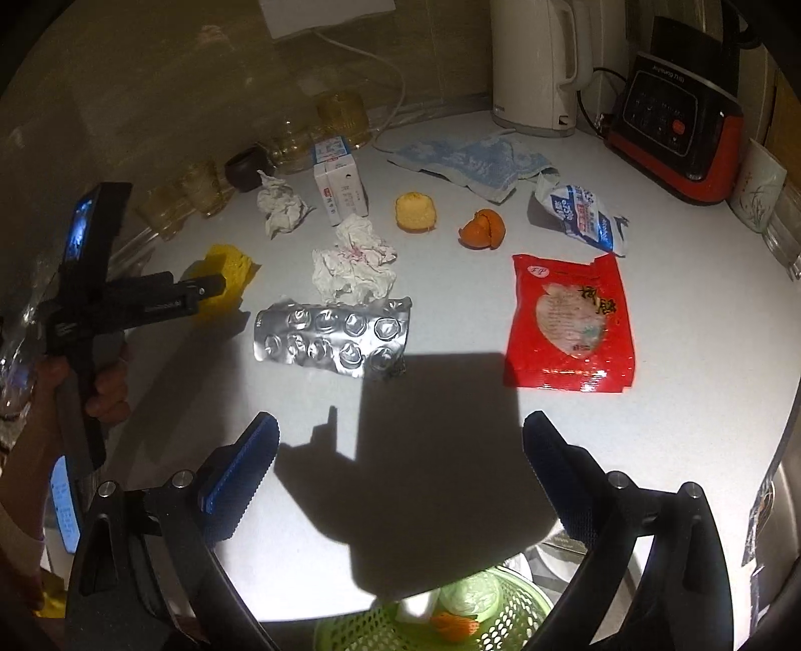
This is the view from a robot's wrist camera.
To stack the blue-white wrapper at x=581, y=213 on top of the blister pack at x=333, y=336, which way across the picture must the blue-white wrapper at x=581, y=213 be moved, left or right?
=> left
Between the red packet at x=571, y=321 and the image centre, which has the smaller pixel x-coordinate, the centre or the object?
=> the centre
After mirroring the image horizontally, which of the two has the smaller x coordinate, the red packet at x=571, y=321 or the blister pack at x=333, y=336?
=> the red packet
